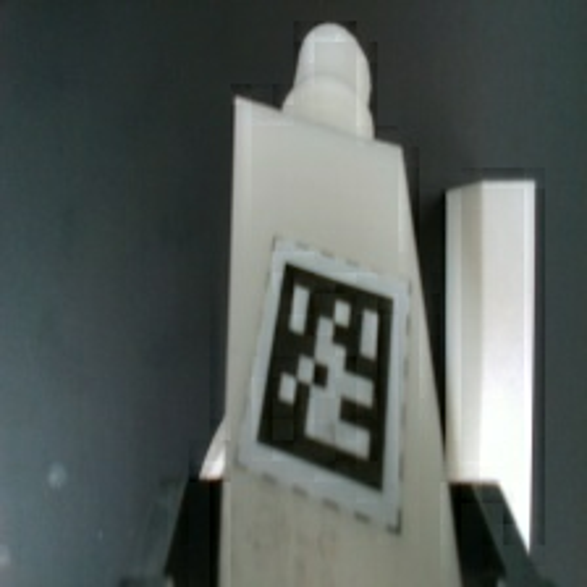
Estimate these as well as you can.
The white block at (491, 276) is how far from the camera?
15.4 cm, roughly.
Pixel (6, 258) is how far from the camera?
16.6 cm, roughly.
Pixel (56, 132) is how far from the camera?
16.5 cm, roughly.
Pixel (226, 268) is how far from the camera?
17.3 cm, roughly.
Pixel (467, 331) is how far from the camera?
16.4 cm, roughly.
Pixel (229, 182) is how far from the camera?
17.1 cm, roughly.
